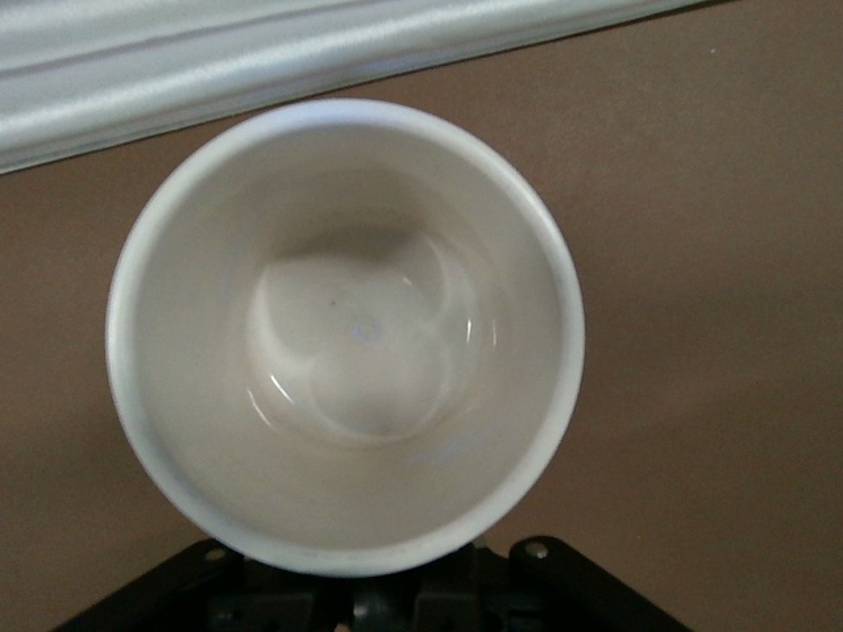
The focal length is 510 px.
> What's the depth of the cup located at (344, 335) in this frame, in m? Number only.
0.184
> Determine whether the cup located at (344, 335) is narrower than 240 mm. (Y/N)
Y
